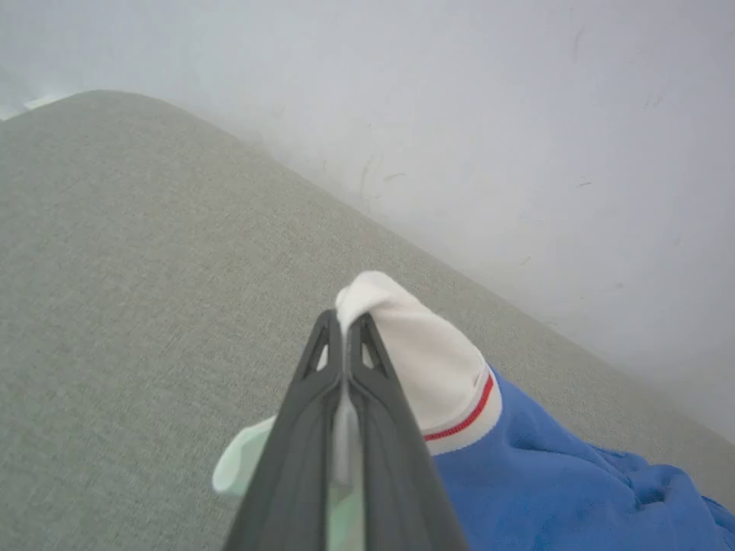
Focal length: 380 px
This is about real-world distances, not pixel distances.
distance the point at (36, 473) to the point at (233, 288):
15 cm
measured depth of the point at (115, 211):
27 cm
the point at (370, 57) z distance from camera:
43 cm
